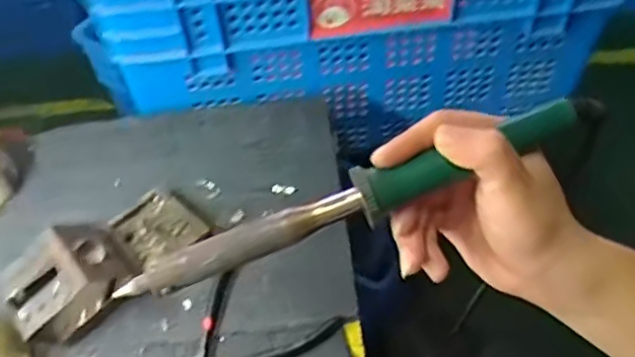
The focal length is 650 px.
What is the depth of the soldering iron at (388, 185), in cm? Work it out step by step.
Edges: (155, 294), (578, 98)
Real size across the line of sight ≈ 25.2 cm
Size in the image = √((578 − 155)² + (294 − 98)²) = 466 px
Depth = focal length × real size ÷ size in the image = 650 × 25.2 ÷ 466 = 35.2 cm
